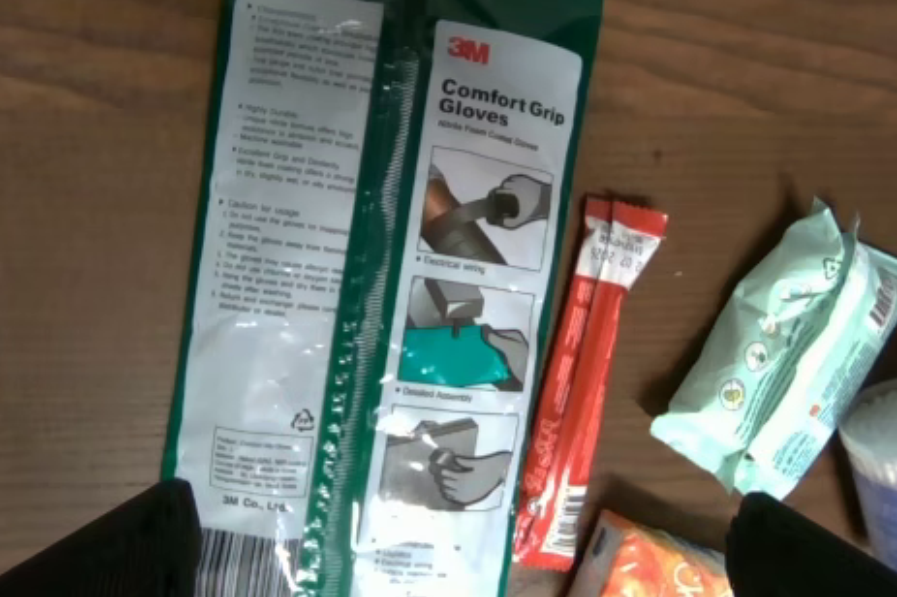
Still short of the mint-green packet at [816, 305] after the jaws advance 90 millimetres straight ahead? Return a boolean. True
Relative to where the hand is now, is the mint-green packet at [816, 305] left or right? right
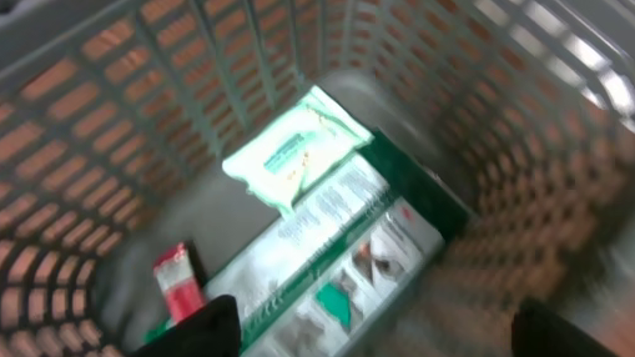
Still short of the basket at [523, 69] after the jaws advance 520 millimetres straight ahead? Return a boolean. False
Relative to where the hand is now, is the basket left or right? right
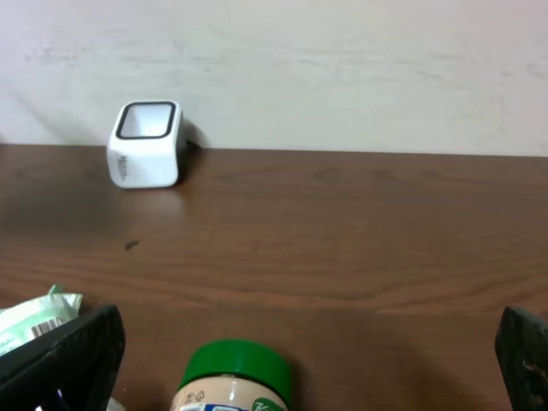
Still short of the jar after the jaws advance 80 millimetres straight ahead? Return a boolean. False
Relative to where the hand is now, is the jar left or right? left
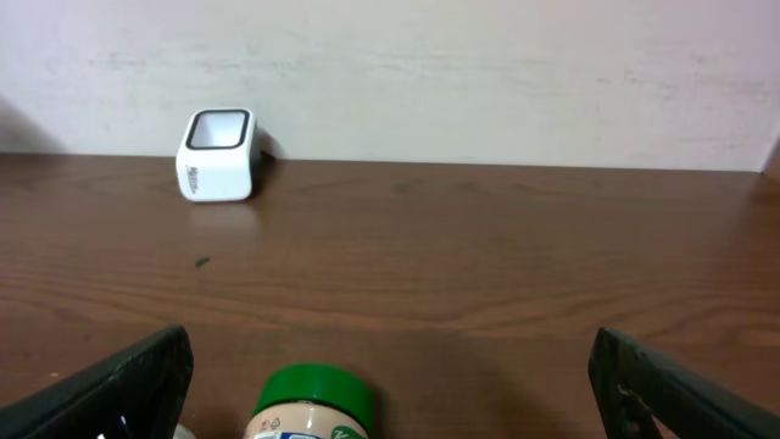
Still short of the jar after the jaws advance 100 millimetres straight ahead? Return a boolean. False
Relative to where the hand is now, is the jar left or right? left
